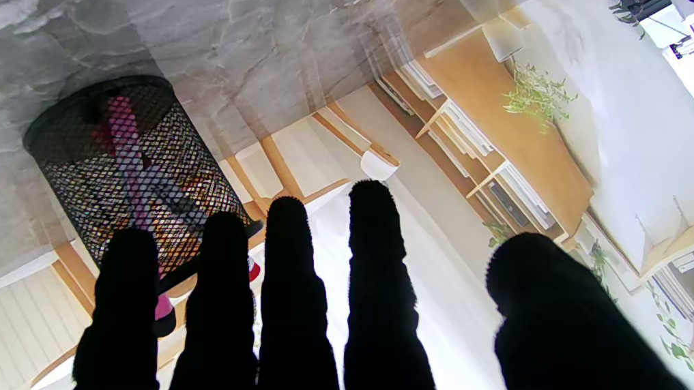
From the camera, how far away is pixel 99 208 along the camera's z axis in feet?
0.548

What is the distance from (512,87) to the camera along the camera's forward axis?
26.79 inches

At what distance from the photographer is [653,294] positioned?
2.177 ft

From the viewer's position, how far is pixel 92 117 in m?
0.160

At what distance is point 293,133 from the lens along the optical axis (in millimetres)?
513

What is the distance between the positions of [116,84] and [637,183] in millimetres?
850

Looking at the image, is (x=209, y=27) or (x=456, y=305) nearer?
(x=209, y=27)

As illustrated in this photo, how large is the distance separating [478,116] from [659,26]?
8.269 ft

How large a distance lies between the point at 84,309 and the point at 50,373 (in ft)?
0.224

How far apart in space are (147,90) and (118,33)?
0.044m

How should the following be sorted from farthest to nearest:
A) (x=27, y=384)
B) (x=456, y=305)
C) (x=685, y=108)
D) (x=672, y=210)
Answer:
(x=685, y=108) > (x=672, y=210) > (x=456, y=305) > (x=27, y=384)

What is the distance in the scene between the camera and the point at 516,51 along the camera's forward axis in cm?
70.9

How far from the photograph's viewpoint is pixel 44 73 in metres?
0.129

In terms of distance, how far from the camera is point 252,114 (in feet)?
1.173

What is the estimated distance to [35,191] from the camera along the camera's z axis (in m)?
0.219

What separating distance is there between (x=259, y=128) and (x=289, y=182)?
8.9 cm

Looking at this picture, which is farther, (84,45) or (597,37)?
(597,37)

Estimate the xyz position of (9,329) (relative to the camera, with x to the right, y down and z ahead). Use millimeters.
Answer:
(-356, 144, 356)

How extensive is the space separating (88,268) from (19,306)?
75mm

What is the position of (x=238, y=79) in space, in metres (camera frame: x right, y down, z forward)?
(-0.077, -0.082, 0.253)

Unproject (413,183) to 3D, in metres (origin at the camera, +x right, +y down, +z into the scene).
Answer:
(0.091, -0.017, 0.536)

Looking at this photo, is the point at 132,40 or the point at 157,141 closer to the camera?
the point at 132,40

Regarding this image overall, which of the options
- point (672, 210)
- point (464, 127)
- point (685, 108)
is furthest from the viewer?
point (685, 108)
